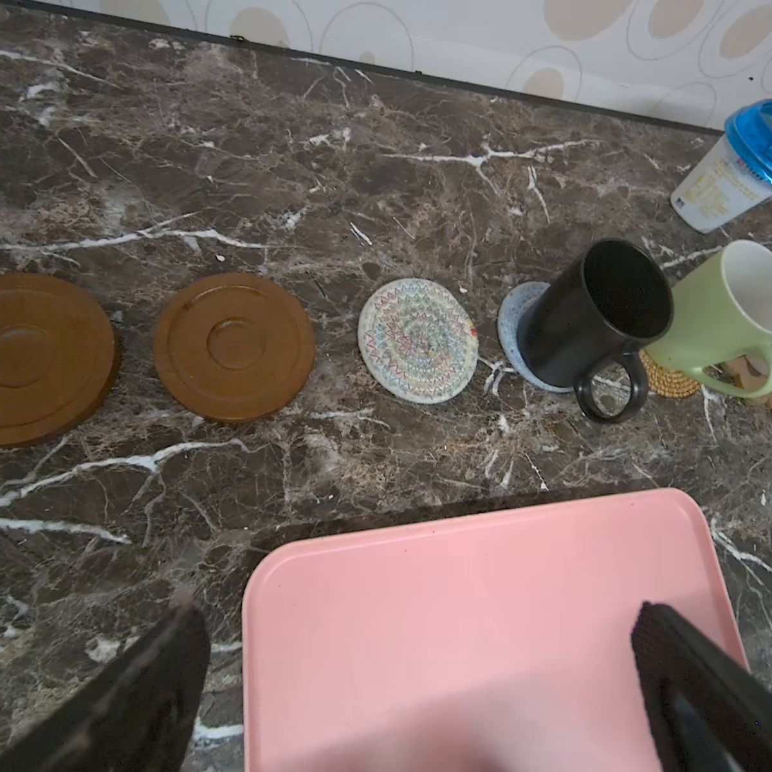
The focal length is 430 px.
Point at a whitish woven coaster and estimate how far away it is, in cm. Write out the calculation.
Location: (417, 340)
Edges: (377, 289), (458, 394)
Size in the image = sqrt((458 - 377)^2 + (394 - 289)^2) = 133 px
Real size ≈ 10.7 cm
Depth = focal length * real size / size in the image = 430 * 10.7 / 133 = 34.6 cm
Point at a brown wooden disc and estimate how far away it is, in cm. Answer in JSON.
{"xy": [233, 349], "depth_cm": 31.8}
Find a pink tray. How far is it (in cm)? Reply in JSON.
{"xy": [477, 589], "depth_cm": 31.9}
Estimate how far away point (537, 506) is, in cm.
33.9
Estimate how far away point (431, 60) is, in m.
0.496
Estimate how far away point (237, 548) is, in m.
0.285
